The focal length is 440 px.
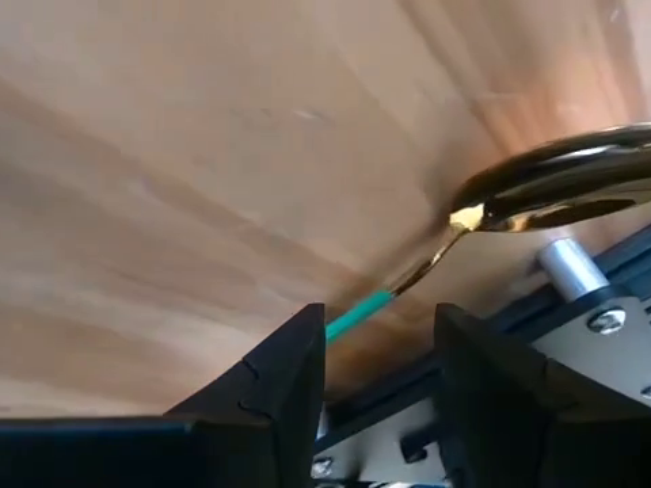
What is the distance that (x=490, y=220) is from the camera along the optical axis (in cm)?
9.5

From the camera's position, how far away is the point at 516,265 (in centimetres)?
12.7

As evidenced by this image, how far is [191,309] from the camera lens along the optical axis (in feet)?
0.360

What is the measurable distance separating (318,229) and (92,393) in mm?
86

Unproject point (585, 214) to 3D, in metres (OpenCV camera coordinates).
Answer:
(0.058, -0.006, 0.095)

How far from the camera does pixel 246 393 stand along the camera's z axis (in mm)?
63

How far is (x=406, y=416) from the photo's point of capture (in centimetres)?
14.1

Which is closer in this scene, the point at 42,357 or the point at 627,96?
the point at 627,96

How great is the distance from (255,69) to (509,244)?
0.275 ft

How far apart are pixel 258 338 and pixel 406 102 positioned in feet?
0.257

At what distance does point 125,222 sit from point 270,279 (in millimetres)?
36

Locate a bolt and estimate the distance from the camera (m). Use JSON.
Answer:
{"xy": [608, 319], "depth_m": 0.114}

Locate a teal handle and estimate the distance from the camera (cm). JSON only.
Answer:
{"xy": [357, 315], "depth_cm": 12.5}

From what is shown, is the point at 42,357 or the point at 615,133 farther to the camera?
the point at 42,357

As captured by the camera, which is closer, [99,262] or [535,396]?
[535,396]

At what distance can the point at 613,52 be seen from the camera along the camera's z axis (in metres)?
0.079

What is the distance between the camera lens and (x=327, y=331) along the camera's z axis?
0.127m

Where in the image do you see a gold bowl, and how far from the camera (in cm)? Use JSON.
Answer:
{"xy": [594, 168], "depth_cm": 8.0}

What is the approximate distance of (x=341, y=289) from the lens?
0.117 meters

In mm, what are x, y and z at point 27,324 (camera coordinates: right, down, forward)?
(-67, 18, 101)
